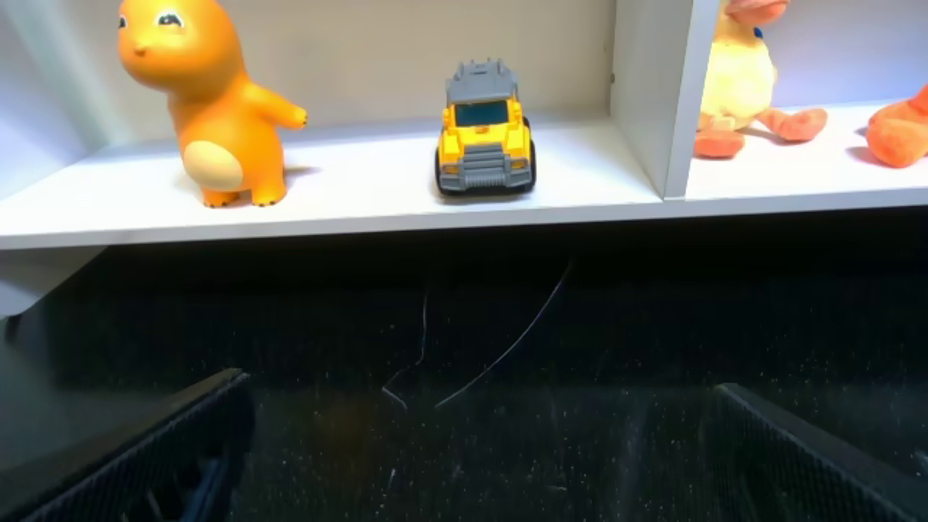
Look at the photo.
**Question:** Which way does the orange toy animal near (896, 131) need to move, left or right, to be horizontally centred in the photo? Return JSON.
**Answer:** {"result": "left"}

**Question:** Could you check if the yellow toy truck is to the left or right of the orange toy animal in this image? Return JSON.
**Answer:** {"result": "left"}

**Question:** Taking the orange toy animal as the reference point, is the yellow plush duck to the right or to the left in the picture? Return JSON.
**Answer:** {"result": "left"}

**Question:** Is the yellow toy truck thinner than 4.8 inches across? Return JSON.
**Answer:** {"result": true}

